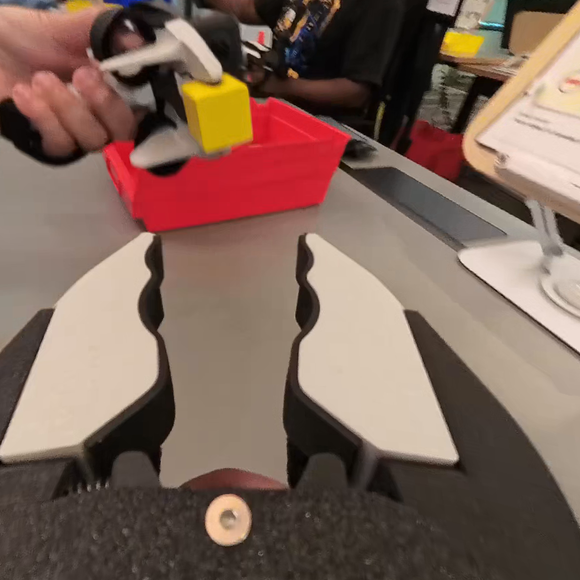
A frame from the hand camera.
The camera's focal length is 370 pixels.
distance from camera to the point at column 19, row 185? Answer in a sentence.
I'd estimate 45.0 centimetres.

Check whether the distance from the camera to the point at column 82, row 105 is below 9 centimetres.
no

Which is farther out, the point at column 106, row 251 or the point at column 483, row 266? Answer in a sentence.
The point at column 483, row 266 is the more distant one.

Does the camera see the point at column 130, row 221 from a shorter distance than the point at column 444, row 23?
yes

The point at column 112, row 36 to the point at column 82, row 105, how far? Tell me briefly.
~4.6 centimetres

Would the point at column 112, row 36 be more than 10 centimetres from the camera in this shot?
yes

